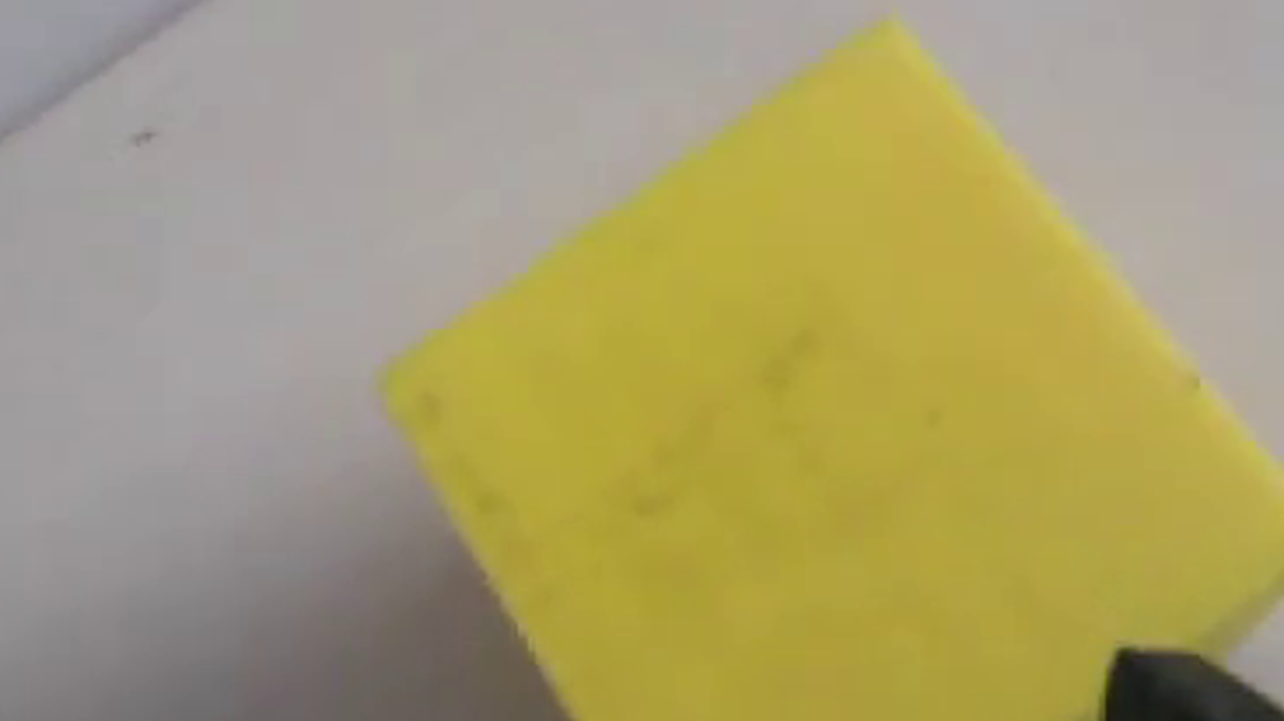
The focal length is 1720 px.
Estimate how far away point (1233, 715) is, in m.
0.10
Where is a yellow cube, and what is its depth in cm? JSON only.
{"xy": [827, 463], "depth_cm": 14.6}
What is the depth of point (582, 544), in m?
0.15
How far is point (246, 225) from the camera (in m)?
0.24
